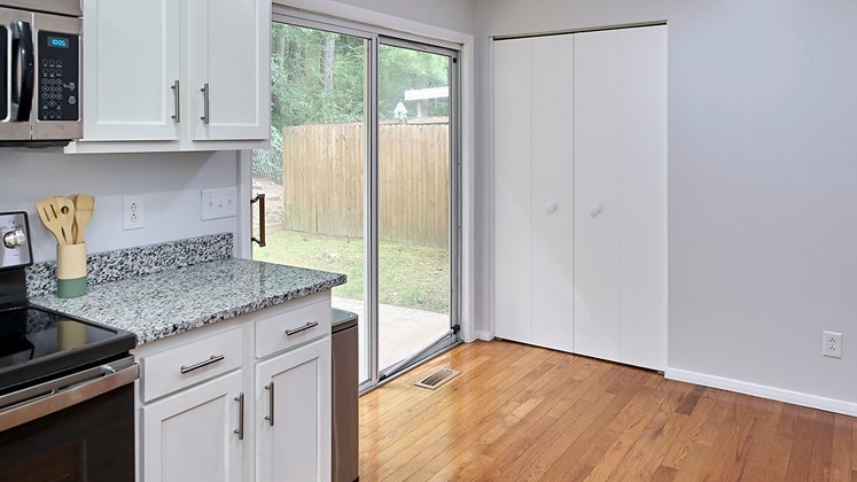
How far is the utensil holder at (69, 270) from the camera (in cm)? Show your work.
Edges: (71, 243), (71, 298)
Real size ≈ 17.6 cm
Size in pixels = 298 - 243 = 55 px
Focal length ≈ 590 px
Distance = focal length · real size / size in pixels = 590 · 17.6 / 55 = 188.8 cm
